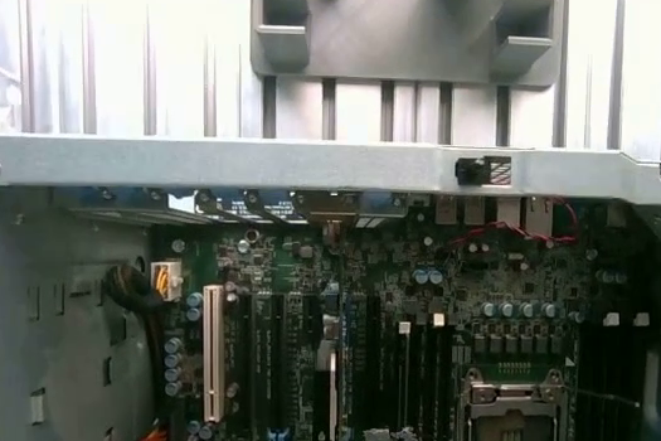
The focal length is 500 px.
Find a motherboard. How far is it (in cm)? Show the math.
Position in the image: (427, 323)
Opposite edges: (165, 365), (578, 340)
Size in pixels = √((578 - 165)² + (365 - 340)²) = 414 px
Physical size ≈ 27.2 cm
Depth = focal length · physical size / size in pixels = 500 · 27.2 / 414 = 32.9 cm
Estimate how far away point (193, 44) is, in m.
0.328
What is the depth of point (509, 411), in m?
0.332
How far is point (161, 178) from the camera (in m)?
0.167
